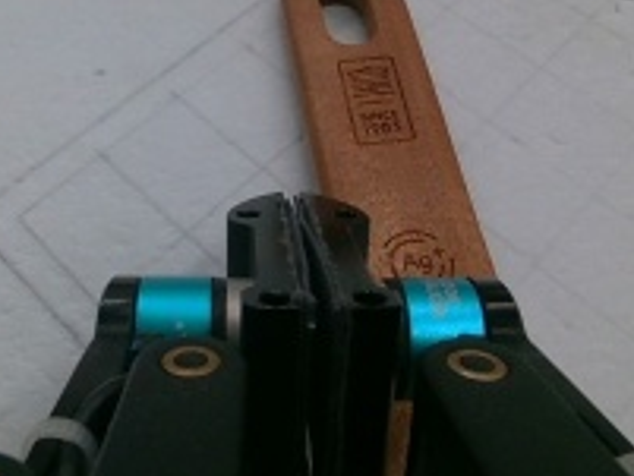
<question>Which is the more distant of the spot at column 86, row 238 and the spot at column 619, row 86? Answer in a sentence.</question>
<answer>Depth comparison of the spot at column 86, row 238 and the spot at column 619, row 86: the farther is the spot at column 619, row 86.</answer>
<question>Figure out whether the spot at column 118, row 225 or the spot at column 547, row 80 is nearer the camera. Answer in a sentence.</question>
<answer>Comparing the spot at column 547, row 80 with the spot at column 118, row 225, the nearer to the camera is the spot at column 118, row 225.</answer>
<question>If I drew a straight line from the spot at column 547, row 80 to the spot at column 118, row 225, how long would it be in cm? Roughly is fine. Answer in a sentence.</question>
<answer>Taking depth into account, the spot at column 547, row 80 and the spot at column 118, row 225 are 9 cm apart.</answer>
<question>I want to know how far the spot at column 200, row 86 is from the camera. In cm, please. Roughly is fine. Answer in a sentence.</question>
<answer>From the lens, the spot at column 200, row 86 is about 13 cm away.</answer>
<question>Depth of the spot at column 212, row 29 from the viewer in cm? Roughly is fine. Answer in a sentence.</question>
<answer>The distance between the camera and the spot at column 212, row 29 comes out to 14 cm.</answer>
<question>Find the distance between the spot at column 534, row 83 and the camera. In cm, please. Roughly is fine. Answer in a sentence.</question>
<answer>The distance from the camera to the spot at column 534, row 83 is 14 cm.</answer>
